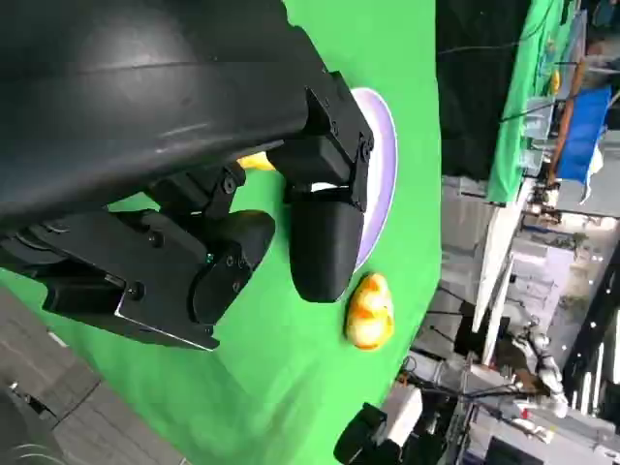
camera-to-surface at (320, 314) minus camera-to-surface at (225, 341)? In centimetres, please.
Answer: 13.1cm
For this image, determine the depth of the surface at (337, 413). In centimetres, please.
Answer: 54.5cm
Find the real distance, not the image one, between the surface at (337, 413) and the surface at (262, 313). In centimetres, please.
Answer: 28.7cm
